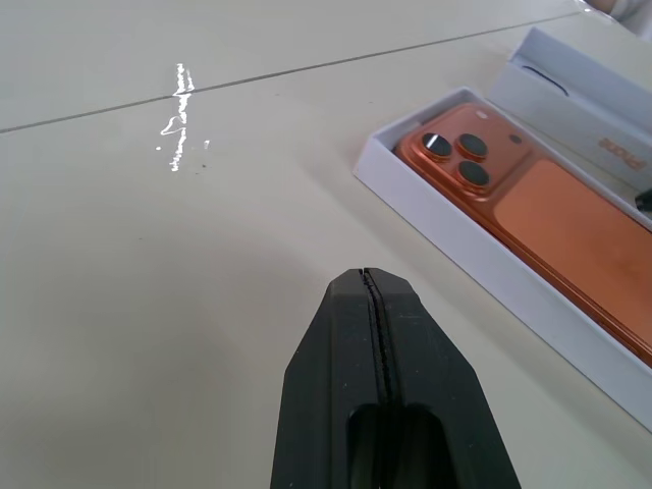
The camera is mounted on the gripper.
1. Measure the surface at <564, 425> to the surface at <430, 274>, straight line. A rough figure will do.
about 7cm
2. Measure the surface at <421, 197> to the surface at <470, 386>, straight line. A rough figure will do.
about 11cm
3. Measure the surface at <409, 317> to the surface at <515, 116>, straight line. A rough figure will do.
about 24cm
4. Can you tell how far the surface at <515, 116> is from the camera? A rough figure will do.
about 26cm
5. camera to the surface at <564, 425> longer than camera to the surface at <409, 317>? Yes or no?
yes
